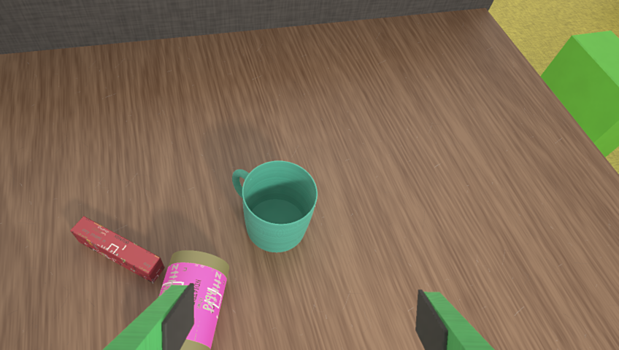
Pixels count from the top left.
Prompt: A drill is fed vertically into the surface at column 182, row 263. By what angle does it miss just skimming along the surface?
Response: Roughly 67 degrees

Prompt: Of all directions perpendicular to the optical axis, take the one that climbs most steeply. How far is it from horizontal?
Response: Roughly 34 degrees

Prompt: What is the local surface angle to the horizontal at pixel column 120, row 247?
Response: Roughly 0 degrees

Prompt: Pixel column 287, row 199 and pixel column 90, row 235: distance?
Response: Roughly 10 inches

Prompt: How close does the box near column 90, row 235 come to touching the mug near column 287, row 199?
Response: Roughly 4 inches

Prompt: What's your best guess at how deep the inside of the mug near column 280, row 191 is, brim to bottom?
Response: Roughly 3 inches

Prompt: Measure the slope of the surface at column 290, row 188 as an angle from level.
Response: Roughly 86 degrees

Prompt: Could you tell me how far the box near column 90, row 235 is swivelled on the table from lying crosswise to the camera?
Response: Roughly 26 degrees

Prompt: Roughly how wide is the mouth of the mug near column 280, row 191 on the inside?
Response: Roughly 3 inches

